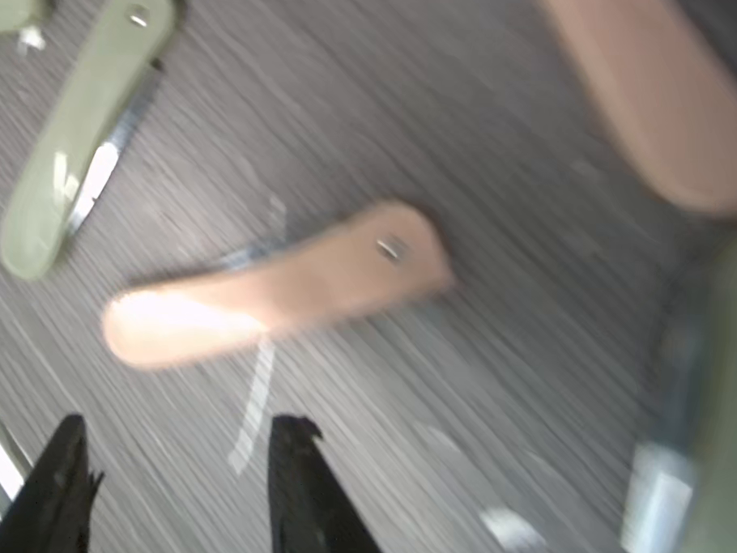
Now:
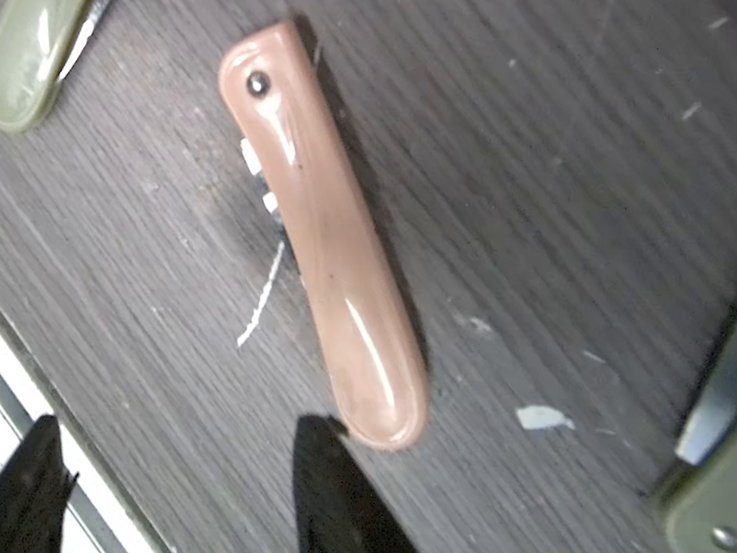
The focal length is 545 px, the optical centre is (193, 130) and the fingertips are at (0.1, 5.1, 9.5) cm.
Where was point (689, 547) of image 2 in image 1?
out of view
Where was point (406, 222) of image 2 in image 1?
[367, 346]
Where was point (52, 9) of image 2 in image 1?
[62, 174]
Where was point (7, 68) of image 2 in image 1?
[25, 224]
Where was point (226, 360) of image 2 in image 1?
[222, 484]
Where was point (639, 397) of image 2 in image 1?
[591, 503]
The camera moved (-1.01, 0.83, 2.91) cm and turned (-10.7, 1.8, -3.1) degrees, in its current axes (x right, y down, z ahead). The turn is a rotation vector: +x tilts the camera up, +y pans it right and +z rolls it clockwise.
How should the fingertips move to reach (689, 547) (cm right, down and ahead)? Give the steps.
Match in image 1: out of view, so can't triangulate
Depth by eye ≈ 11.6 cm
Right of the camera ≈ 10.6 cm
Down from the camera ≈ 8.3 cm
From the fingertips = (right, down, depth) - fingertips = (10.6, 8.3, 11.6) - (0.1, 5.1, 9.5) = (10.5, 3.2, 2.1) cm
Is that point where the fingertips would close? no
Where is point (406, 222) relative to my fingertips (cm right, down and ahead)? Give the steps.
Match in image 1: (367, 346)
Lens distortion: small
With the camera's turn undone = (367, 346) rotated by (10.7, -1.8, 3.1) degrees = (331, 242)
Shift in x = 331 - 406 = -75 px
Pixels from centre = 331 - 193 = 138 px
Depth = (focal length · move right - pixels from centre · move ahead) / shift = (545 · (-1.01) - 138 · 2.91) / (-75) = (-550.45 - 401.58) / (-75) = -952.03 / (-75) = 12.7 cm
Right of the camera = (x - centre x) · depth / focal length = (406 - 193) · 12.7 / 545 = 5.0 cm
Down from the camera = (y - centre y) · depth / focal length = (222 - 130) · 12.7 / 545 = 2.1 cm
From the fingertips = (right, down, depth) - fingertips = (5.0, 2.1, 12.7) - (0.1, 5.1, 9.5) = (4.9, -3.0, 3.2) cm
Is that point where the fingertips would close? no
